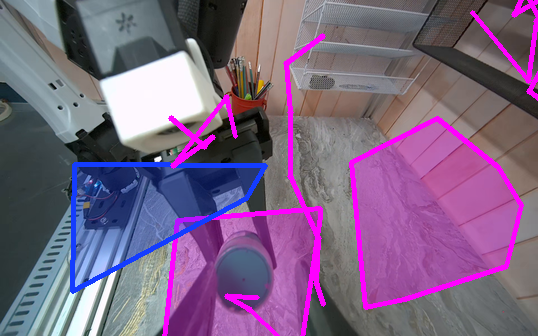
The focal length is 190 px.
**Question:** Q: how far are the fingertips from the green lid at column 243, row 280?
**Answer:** 0.009 m

